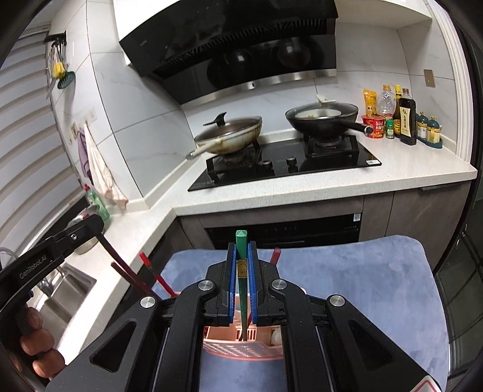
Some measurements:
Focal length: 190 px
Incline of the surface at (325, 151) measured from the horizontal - 13°
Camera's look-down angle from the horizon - 29°
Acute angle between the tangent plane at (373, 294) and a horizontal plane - 0°
